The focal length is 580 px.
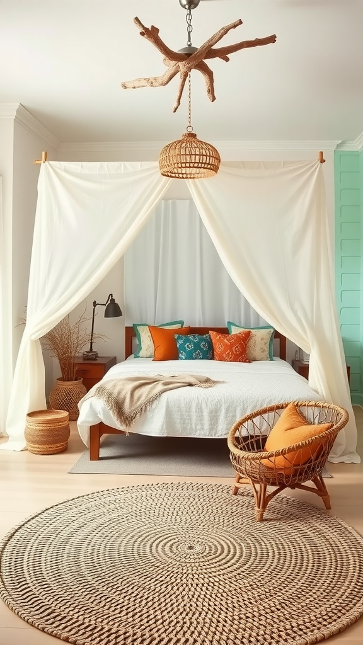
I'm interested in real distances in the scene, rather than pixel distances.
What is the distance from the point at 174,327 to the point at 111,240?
183 cm

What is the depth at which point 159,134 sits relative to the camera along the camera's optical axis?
5.71 m

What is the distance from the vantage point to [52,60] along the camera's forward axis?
388 centimetres

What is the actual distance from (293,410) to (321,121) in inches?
116

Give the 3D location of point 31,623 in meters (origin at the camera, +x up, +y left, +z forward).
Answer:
(-1.14, 0.57, 2.19)

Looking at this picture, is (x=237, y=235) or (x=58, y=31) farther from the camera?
(x=237, y=235)

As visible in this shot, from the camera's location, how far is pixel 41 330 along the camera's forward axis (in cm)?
437

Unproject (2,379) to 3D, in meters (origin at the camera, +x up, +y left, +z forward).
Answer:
(-0.48, 1.51, 4.86)

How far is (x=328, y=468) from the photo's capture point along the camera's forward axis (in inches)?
159

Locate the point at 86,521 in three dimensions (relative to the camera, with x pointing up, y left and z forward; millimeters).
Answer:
(-1074, 516, 3109)

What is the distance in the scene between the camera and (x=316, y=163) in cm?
410

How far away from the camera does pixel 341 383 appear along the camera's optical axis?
4.18m

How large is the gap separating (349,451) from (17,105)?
12.6ft

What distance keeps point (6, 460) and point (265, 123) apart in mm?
3646

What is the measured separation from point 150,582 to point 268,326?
12.1 feet

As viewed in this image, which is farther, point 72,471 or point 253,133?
point 253,133

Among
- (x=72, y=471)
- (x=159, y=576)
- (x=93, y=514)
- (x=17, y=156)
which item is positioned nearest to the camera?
(x=159, y=576)

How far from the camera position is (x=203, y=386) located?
4.17 metres

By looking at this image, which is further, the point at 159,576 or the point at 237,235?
the point at 237,235

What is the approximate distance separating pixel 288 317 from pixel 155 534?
186 centimetres

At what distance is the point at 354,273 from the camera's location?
612 cm

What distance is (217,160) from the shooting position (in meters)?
3.67

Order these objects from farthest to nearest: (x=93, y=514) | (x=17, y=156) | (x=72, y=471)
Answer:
(x=17, y=156) > (x=72, y=471) > (x=93, y=514)
